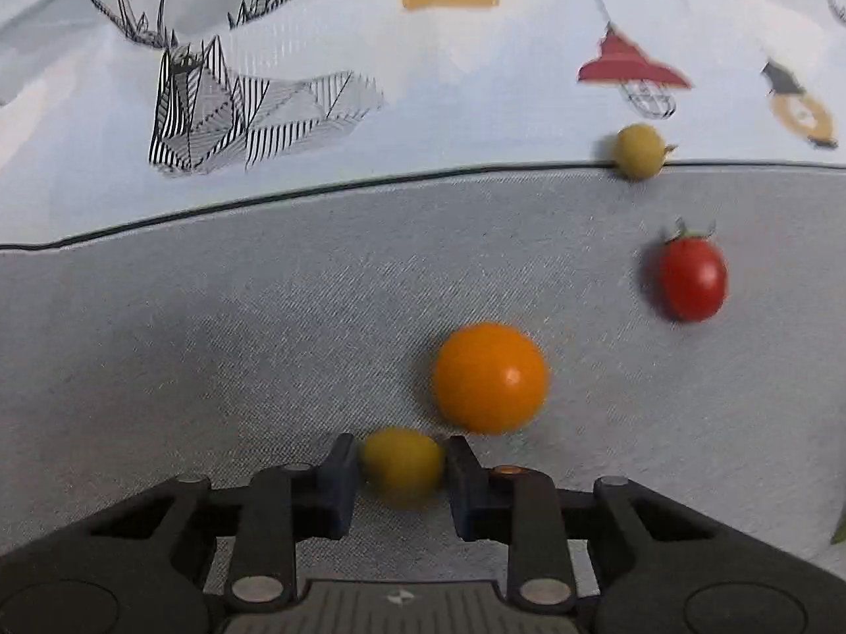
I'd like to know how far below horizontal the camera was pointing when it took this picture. 68 degrees
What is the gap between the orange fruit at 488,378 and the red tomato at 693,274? 6.4cm
